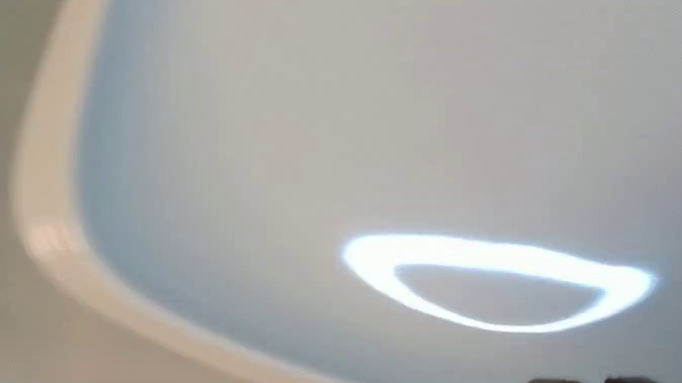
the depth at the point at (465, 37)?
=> 9.8 inches
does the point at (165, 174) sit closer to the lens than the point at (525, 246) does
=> Yes
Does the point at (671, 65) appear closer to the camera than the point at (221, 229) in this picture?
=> No
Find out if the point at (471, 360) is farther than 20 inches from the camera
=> No
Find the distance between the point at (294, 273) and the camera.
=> 8.8 inches
